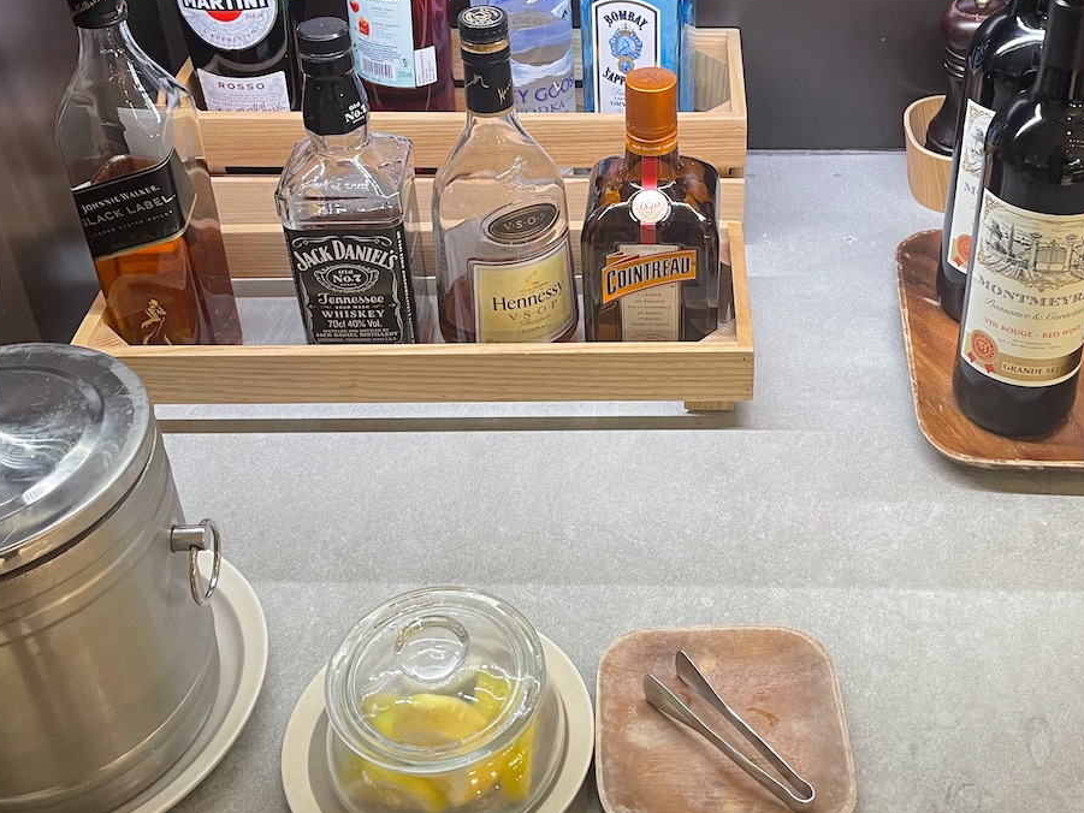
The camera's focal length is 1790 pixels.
Along its longest axis, how long is the wooden bottle crate @ (x=452, y=365)? Measure in cm. Number only.
38.1
